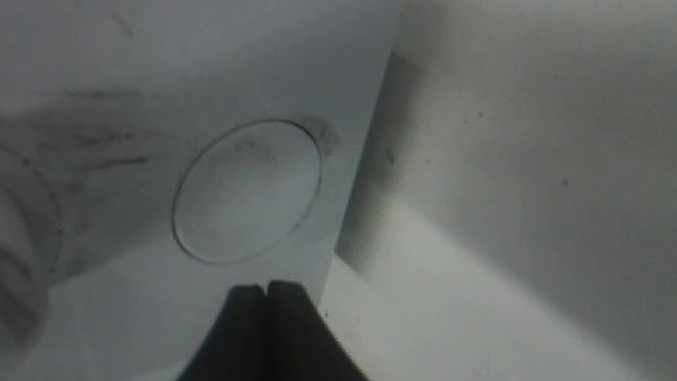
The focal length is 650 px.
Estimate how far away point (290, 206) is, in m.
0.15
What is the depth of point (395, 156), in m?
0.17
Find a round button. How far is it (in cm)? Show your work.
Location: (246, 193)
Edge pixels: (183, 250), (310, 134)
Apparent size = sqrt((310 - 183)^2 + (250 - 134)^2) = 172 px
Actual size ≈ 3.8 cm
Distance = focal length * actual size / apparent size = 650 * 3.8 / 172 = 14.4 cm
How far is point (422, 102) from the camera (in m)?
0.16
